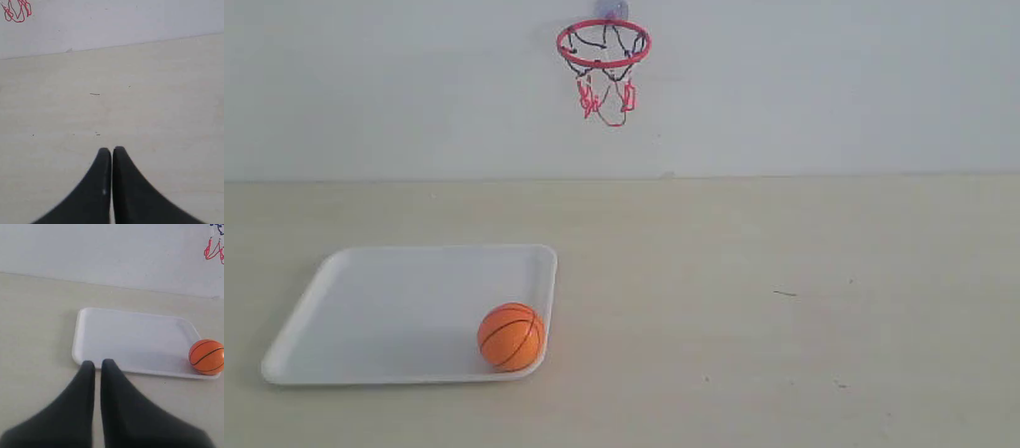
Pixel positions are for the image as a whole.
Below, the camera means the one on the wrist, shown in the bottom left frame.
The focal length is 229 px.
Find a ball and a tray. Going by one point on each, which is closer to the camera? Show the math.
Ball: at (208, 357), depth ≈ 37.0 cm
Tray: at (131, 340), depth ≈ 46.1 cm
Depths: 37.0 < 46.1
Answer: ball
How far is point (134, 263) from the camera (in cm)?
64.7
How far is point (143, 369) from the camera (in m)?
0.39
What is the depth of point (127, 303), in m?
0.60
